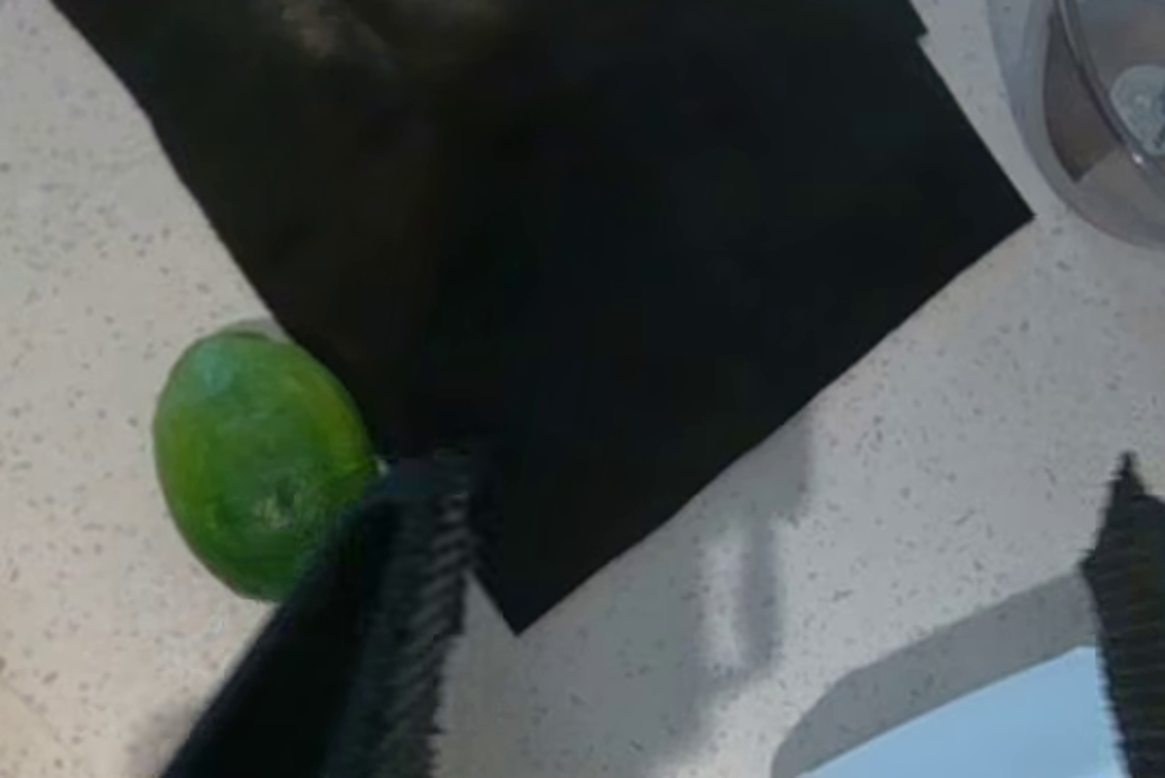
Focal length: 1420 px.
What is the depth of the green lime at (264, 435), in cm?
39.8
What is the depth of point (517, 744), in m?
0.46
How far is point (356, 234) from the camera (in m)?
0.44
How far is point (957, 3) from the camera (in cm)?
50.5
